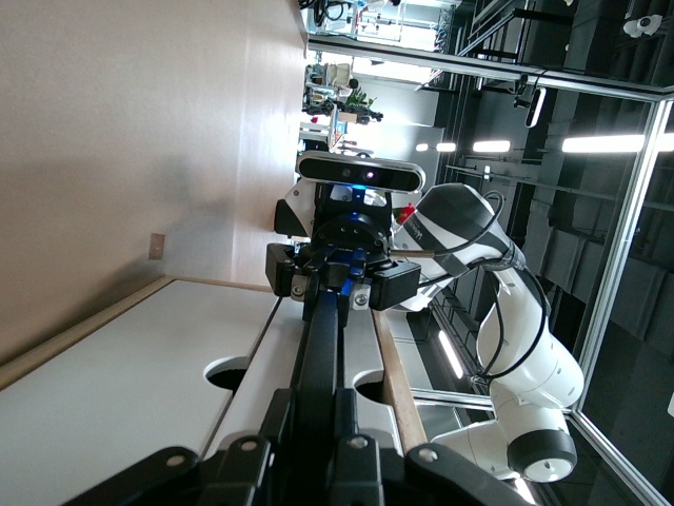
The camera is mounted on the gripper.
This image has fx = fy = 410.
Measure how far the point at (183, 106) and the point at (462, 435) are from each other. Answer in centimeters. Just about 67.7 centimeters.
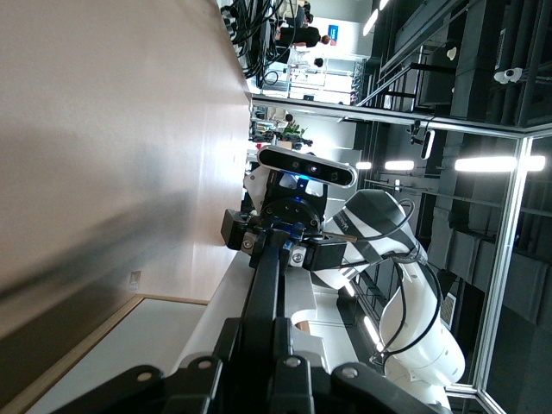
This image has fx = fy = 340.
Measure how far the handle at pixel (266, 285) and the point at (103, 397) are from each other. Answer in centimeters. Just about 9.9 centimeters.
